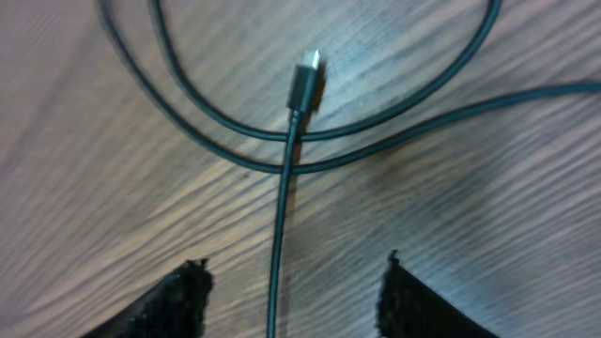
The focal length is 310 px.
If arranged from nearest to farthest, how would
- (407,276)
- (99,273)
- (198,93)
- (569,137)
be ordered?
(407,276) → (569,137) → (198,93) → (99,273)

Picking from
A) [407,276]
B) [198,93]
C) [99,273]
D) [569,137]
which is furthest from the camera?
[99,273]

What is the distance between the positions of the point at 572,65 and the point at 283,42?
125 millimetres

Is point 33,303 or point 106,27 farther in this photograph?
point 33,303

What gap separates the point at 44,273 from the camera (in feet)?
0.692

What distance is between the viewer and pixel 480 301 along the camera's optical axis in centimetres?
14.4

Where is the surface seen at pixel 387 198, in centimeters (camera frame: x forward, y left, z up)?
(14.8, -4.4, -1.5)

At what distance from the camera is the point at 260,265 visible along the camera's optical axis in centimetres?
16.9

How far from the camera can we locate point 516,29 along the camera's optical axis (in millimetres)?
127

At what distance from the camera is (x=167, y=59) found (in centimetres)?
16.7

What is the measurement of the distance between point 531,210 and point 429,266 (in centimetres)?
5.1

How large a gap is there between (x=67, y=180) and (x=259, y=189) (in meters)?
0.133

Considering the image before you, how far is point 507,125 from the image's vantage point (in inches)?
5.20

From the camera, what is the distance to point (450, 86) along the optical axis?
5.35 inches

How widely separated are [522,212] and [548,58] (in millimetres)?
66

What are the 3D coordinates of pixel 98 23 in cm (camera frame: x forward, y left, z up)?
(17.6, 11.7, 8.5)

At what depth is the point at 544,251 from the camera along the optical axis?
13.5cm

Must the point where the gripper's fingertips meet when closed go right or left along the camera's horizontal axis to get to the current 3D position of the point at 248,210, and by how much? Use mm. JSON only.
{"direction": "left", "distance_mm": 27}

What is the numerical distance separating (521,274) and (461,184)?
0.049 m

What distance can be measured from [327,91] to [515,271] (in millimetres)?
121

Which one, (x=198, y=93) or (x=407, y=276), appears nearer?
(x=407, y=276)

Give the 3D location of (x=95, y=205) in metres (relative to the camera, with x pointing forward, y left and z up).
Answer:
(0.193, 0.129, -0.024)

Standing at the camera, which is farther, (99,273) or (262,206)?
(99,273)

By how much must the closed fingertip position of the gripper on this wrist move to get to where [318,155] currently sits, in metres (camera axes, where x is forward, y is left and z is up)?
(0.059, -0.011, 0.041)

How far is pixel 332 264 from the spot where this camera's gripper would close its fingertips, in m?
0.069

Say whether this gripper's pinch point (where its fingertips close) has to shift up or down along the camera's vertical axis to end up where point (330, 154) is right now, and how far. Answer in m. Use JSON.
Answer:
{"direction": "up", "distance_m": 0.042}

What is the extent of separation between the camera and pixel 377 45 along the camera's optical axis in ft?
0.462
